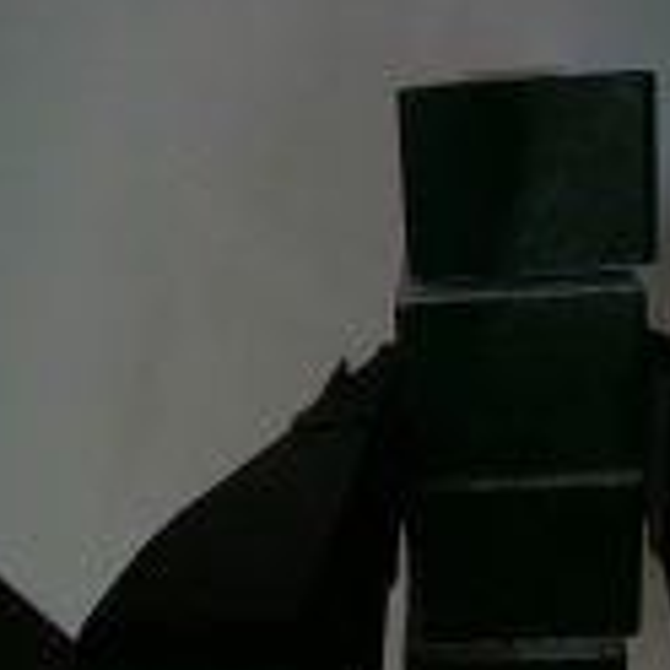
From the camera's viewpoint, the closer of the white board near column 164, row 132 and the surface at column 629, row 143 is the surface at column 629, row 143.
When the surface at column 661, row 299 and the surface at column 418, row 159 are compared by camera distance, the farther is the surface at column 661, row 299.
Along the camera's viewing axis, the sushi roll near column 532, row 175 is 11.6 centimeters out.
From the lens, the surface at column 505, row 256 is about 11.9 centimeters away.
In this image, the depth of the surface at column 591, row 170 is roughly 11.5 centimeters.
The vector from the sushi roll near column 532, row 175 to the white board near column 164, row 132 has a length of 18.5 centimeters.
